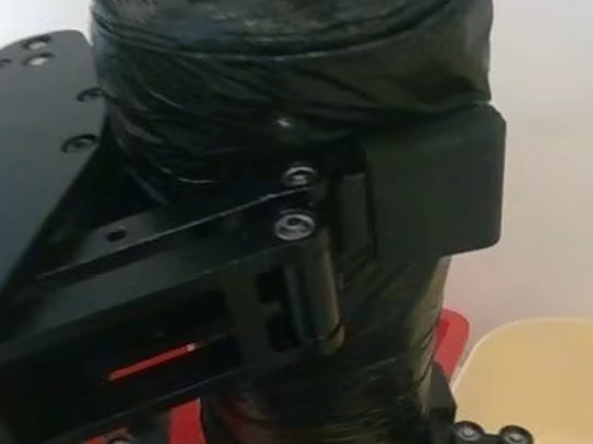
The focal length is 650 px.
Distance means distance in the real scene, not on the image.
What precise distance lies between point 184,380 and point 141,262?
0.055 ft

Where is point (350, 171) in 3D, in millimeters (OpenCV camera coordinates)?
(7, -7, 90)

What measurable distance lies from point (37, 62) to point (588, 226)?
30.4 centimetres

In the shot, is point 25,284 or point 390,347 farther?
point 390,347

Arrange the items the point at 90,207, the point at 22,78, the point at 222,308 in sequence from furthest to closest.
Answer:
the point at 22,78, the point at 90,207, the point at 222,308

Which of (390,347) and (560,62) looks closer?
(390,347)

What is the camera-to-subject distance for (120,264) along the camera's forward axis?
84mm

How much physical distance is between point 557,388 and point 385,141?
279 millimetres

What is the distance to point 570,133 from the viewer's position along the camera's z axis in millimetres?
341

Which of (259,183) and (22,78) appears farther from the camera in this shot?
(22,78)

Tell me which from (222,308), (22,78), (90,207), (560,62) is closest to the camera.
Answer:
(222,308)

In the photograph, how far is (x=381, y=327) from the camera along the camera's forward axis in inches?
4.13

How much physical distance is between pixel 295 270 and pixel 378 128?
0.076 feet

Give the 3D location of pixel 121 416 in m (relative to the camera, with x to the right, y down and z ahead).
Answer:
(-0.022, 0.025, 0.081)

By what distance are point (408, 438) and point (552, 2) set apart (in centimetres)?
26.5

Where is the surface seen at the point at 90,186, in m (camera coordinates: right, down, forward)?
(-0.034, -0.006, 0.106)

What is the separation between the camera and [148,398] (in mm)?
82

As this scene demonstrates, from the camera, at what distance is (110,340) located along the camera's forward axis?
8.5 cm

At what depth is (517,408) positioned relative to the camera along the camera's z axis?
0.331m

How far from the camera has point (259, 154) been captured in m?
0.088

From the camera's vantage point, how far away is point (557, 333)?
31.8 centimetres

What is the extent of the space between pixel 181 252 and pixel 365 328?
1.44 inches

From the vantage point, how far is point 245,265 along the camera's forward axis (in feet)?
0.256
